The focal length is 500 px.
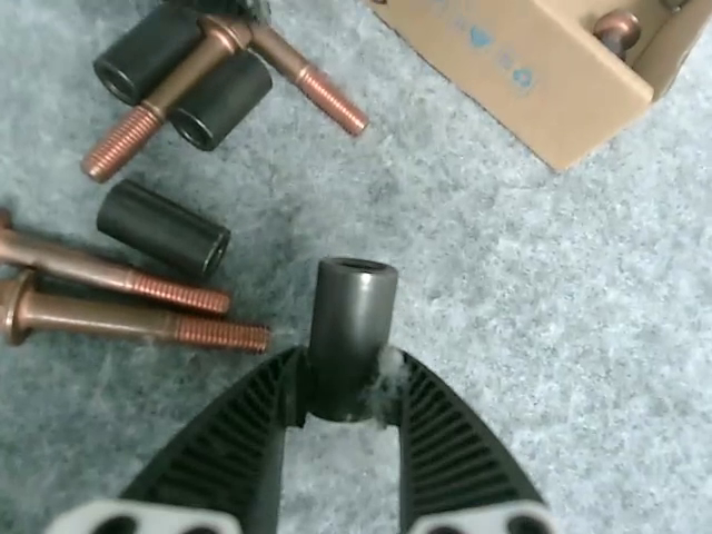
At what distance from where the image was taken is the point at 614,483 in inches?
6.53

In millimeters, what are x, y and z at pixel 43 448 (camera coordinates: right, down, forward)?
(-84, 47, 129)

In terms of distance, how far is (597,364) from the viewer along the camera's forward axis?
7.04 inches

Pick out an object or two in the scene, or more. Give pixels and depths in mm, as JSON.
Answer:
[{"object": "held sleeve", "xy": [353, 317], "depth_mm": 112}]

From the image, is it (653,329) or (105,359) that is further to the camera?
(653,329)

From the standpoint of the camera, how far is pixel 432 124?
197 mm

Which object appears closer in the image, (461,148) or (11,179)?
(11,179)

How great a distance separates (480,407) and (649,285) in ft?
0.299

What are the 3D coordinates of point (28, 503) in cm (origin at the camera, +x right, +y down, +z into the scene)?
(-8.5, 5.9, 12.4)

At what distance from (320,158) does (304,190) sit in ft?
0.048

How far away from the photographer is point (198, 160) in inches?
6.57

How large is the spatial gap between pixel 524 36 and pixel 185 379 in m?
0.159

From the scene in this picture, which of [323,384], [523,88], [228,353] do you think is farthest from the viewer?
[523,88]

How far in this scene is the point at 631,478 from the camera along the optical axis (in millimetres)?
168

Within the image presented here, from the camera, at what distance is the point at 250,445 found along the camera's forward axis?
0.300ft

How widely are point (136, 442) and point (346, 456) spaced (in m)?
0.058

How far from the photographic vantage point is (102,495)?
0.129 metres

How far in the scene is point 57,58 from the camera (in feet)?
0.542
